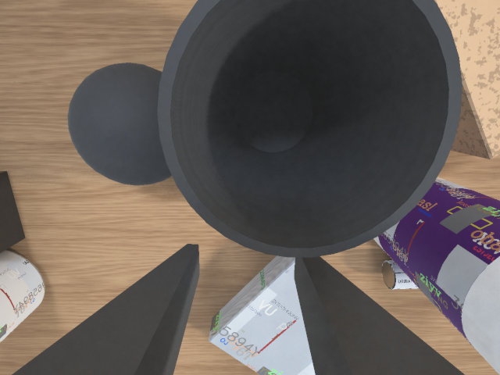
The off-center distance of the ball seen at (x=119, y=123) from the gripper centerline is 1.9 inches left.
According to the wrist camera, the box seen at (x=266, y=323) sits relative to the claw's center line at 2.6 inches down.
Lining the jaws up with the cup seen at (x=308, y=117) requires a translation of 1.4 inches right and 2.5 inches up.
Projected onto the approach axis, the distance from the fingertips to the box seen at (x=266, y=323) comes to 1.3 inches.
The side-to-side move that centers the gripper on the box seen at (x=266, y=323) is 0.5 inches right.
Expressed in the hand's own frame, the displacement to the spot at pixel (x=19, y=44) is 4.9 inches left, 4.0 inches up and 2.0 inches forward.
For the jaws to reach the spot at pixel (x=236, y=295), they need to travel 0.3 inches left, 2.4 inches down and 2.1 inches forward.
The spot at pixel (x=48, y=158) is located 5.4 inches from the end effector's fingertips.
